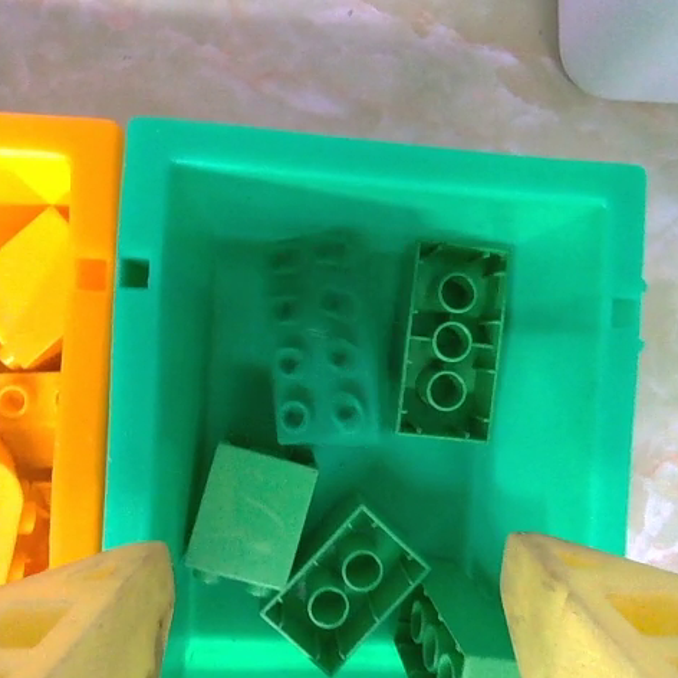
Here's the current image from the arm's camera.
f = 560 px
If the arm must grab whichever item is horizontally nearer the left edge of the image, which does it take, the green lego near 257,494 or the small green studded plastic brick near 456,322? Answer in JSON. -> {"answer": "the green lego"}
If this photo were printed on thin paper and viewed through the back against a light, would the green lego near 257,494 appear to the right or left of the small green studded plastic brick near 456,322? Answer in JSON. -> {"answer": "right"}
